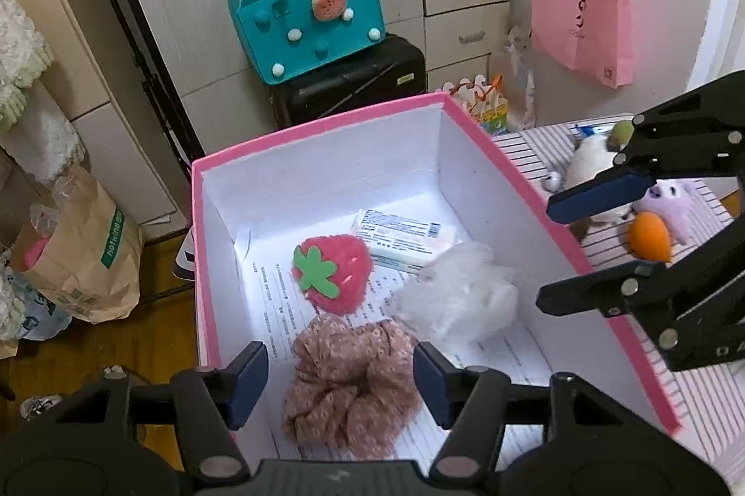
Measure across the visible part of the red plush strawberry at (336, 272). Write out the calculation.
Real span ≈ 5.7 cm
Opposite edges: (293, 262), (367, 280)
Apparent span = √((367 - 293)² + (280 - 262)²) = 76 px
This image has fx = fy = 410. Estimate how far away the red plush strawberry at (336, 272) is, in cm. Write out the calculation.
Distance = focal length · real span / apparent span = 410 · 5.7 / 76 = 30.8 cm
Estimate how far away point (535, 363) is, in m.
0.26
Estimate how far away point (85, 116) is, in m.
0.87
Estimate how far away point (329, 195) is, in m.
0.34
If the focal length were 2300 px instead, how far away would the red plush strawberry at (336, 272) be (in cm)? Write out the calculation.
Distance = focal length · real span / apparent span = 2300 · 5.7 / 76 = 172.5 cm
